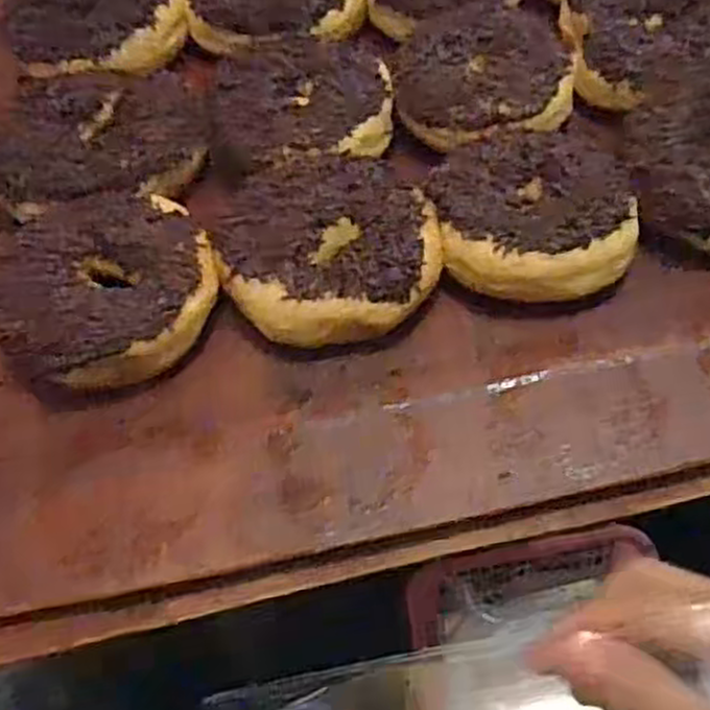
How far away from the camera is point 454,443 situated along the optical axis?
0.333m

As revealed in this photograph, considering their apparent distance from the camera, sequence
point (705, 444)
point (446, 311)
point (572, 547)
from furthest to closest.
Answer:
point (572, 547) > point (446, 311) > point (705, 444)

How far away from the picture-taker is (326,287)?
0.351 metres

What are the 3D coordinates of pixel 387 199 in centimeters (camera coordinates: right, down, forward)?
(1.5, -6.8, 36.8)

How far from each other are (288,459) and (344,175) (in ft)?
0.422

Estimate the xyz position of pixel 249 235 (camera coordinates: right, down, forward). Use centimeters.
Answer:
(-4.4, -5.1, 36.5)

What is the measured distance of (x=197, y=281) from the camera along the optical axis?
36.6 centimetres

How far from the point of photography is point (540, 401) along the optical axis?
0.341m

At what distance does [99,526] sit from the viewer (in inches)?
13.27

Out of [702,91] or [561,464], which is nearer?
[561,464]

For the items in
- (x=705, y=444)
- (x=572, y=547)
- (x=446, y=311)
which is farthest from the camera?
(x=572, y=547)

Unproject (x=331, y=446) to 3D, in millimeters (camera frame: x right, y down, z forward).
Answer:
(-9, 37, 343)

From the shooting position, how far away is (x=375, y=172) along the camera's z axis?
0.377m

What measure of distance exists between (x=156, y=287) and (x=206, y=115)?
0.341 ft

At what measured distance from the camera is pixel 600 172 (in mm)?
362

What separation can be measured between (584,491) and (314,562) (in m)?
0.108

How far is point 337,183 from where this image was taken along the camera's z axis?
1.239 ft

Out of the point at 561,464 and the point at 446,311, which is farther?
the point at 446,311

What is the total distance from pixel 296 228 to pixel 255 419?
0.084 meters

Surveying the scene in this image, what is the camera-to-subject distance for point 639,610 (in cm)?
24.1

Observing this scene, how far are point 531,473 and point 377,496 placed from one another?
6.1cm

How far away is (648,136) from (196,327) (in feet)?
0.710
